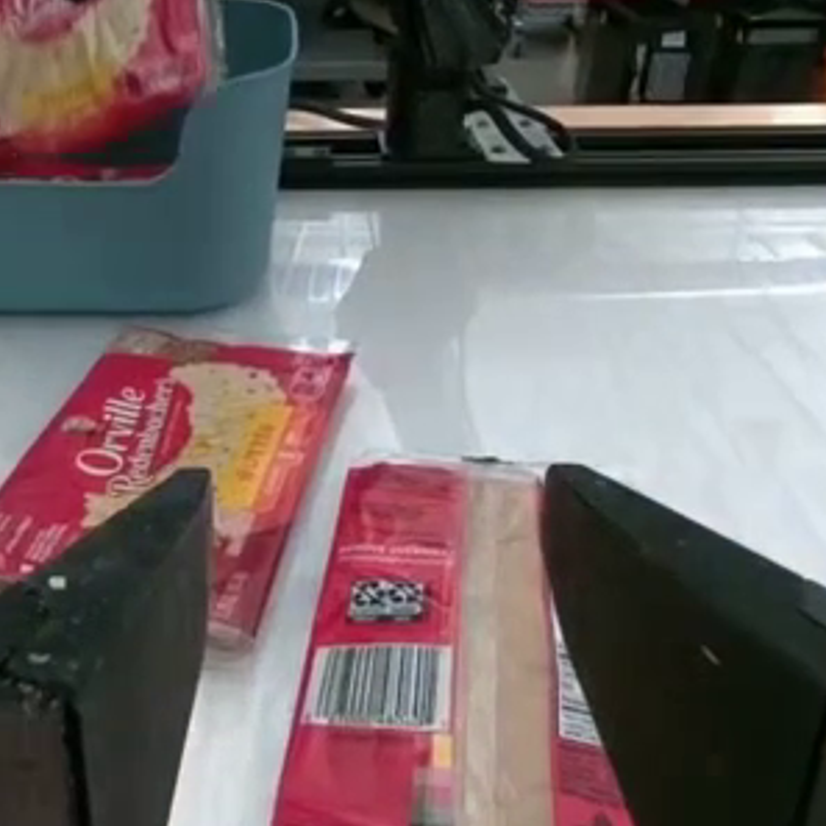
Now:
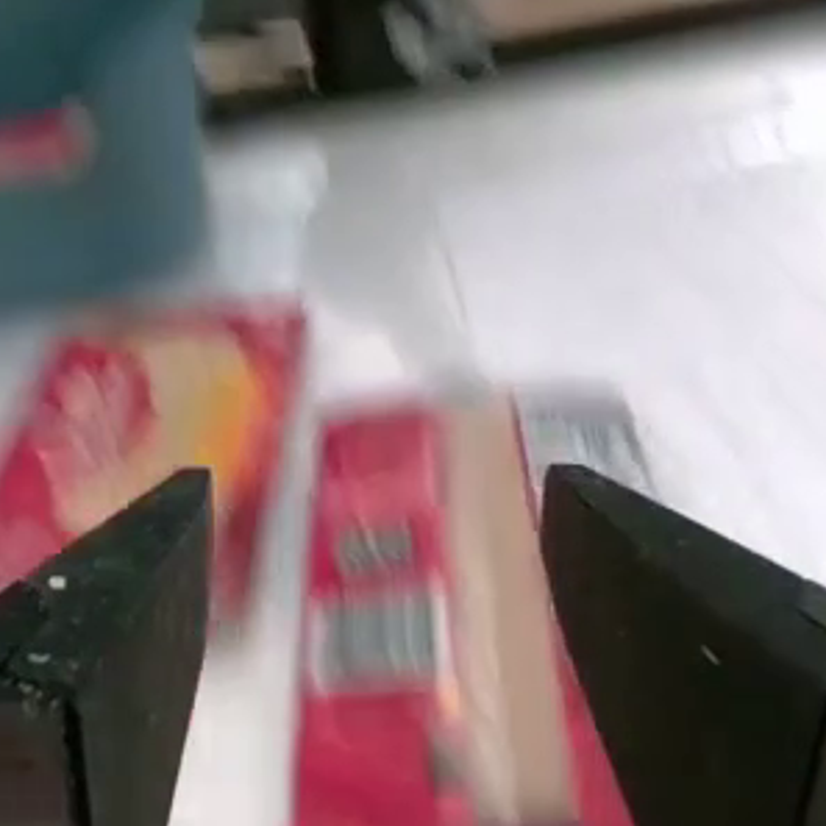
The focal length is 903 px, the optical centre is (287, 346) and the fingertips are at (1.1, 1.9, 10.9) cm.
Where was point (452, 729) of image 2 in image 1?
[441, 786]
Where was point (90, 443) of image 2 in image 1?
[122, 456]
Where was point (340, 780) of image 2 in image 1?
[326, 820]
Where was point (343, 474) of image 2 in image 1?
[361, 517]
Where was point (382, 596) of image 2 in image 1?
[388, 645]
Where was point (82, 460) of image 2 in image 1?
[112, 471]
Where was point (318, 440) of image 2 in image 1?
[343, 485]
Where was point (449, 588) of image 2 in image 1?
[454, 646]
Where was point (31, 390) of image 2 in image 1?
[74, 396]
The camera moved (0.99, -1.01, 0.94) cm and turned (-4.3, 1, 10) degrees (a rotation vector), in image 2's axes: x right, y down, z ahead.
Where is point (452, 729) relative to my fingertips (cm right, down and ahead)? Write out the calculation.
In image 1: (441, 786)
Lens distortion: small
Corrected for the turn = (441, 786) rotated by (4.3, -1, -10) degrees = (486, 673)
Disparity in y = 673 - 729 = -56 px
Pixels from centre = 673 - 346 = 327 px
Depth = (focal length * move down - pixels from centre * move ahead) / disparity = (903 * (-1.01) - 327 * 0.94) / (-56) = (-912.03 - 307.38) / (-56) = -1219.41 / (-56) = 21.8 cm
Right of the camera = (x - centre x) * depth / focal length = (452 - 287) * 21.8 / 903 = 4.0 cm
Down from the camera = (y - centre y) * depth / focal length = (729 - 346) * 21.8 / 903 = 9.2 cm
Offset = (right, down, depth) - fingertips = (4.0, 9.2, 21.8) - (1.1, 1.9, 10.9) = (2.9, 7.3, 10.9) cm
Is that point where the fingertips would close? no
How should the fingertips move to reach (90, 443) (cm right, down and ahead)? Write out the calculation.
In image 1: (122, 456)
Lens distortion: small
Corrected for the turn = (122, 456) rotated by (4.3, -1, -10) degrees = (123, 416)
Disparity in x = 123 - 90 = 33 px
Pixels from centre = 123 - 287 = -164 px
Depth = (focal length * move right - pixels from centre * move ahead) / disparity = (903 * 0.99 - (-164) * 0.94) / 33 = (893.97 - (-154.16)) / 33 = 1048.13 / 33 = 31.8 cm
Right of the camera = (x - centre x) * depth / focal length = (90 - 287) * 31.8 / 903 = -6.9 cm
Down from the camera = (y - centre y) * depth / focal length = (443 - 346) * 31.8 / 903 = 3.4 cm
Offset = (right, down, depth) - fingertips = (-6.9, 3.4, 31.8) - (1.1, 1.9, 10.9) = (-8.0, 1.5, 20.9) cm
Is that point where the fingertips would close? no
